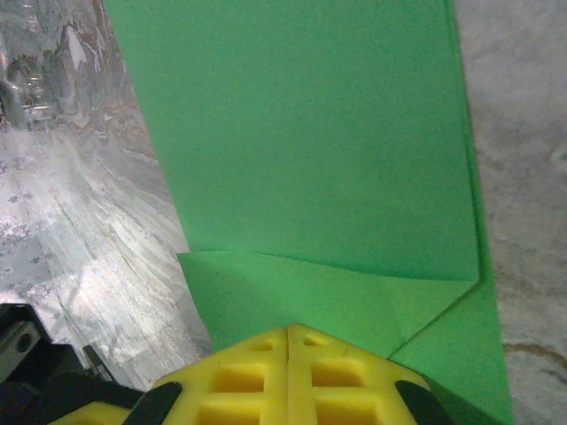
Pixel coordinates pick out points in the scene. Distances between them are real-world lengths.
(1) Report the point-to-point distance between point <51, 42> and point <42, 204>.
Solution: 304 mm.
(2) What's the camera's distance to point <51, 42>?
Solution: 184 mm.
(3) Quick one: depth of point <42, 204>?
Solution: 420 mm.
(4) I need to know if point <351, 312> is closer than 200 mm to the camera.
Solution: Yes.
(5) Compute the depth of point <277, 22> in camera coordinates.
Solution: 66 mm.
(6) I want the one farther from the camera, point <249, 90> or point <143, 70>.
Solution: Point <143, 70>.
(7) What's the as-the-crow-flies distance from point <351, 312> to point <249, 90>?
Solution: 54 mm.
